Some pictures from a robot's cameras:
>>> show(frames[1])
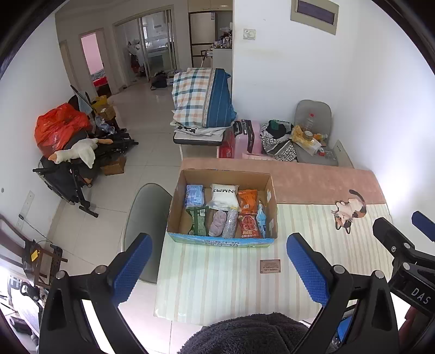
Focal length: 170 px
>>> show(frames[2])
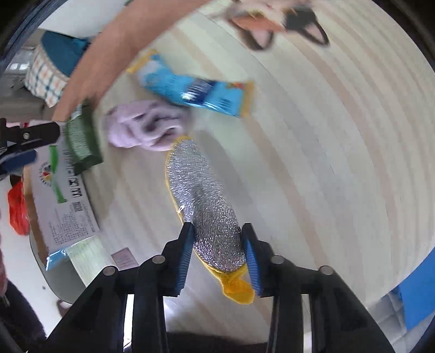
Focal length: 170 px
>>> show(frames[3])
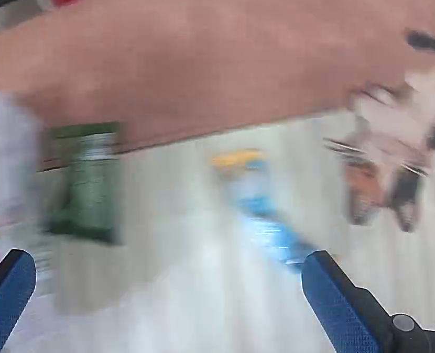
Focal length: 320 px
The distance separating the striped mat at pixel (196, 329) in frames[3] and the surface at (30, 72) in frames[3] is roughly 14.9 in.
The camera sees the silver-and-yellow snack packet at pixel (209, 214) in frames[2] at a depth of 4.8 in.
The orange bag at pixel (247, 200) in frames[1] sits 24.0 in from the camera.
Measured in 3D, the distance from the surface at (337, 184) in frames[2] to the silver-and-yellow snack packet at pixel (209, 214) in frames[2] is 4.8 in.
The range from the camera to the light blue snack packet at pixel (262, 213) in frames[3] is 12.6 in.
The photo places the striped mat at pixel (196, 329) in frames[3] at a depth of 12.0 in.
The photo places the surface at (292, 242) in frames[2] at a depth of 5.8 in.
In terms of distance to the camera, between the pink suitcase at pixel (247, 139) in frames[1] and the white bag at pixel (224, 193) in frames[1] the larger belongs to the pink suitcase.
